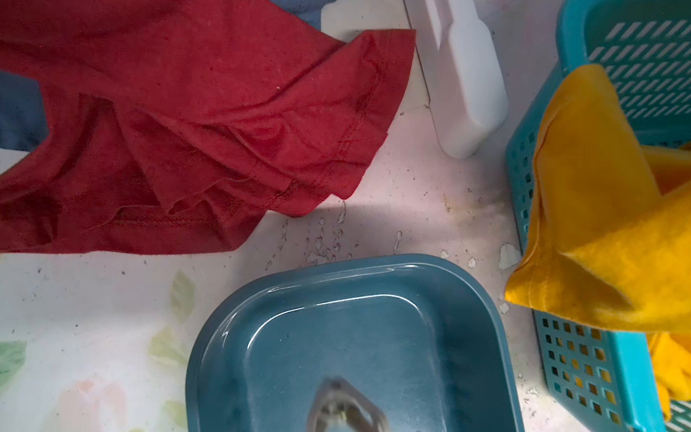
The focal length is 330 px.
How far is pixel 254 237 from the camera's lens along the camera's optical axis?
0.718 ft

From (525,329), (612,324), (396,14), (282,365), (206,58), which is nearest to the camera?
(612,324)

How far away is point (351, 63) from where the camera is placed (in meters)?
0.223

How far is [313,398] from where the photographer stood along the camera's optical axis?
0.200 meters

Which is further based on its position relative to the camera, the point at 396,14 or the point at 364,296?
the point at 396,14

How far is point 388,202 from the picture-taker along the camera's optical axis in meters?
0.237

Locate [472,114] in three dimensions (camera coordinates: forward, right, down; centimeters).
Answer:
(21.3, 8.1, -5.9)

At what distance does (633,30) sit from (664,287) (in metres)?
0.151

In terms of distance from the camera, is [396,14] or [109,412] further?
[396,14]

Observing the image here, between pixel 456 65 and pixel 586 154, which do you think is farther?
pixel 456 65

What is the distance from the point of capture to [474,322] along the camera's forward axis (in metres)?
0.176

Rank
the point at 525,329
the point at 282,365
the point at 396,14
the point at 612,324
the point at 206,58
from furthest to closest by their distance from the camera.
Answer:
the point at 396,14, the point at 525,329, the point at 282,365, the point at 206,58, the point at 612,324

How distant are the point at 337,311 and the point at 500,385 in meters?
0.104

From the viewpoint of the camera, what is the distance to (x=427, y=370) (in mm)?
213

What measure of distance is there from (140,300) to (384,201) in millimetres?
169

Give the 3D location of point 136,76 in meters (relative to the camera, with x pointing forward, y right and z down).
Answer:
(0.160, -0.095, -0.059)

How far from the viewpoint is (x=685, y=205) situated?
0.105 m

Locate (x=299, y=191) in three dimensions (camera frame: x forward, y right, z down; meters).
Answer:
(0.213, -0.029, -0.013)

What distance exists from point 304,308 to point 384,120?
0.441ft

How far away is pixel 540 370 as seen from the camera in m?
0.228

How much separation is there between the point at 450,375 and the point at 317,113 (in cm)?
18.2

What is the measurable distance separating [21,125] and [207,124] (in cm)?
10.0

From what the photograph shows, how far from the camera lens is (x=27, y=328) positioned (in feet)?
0.627
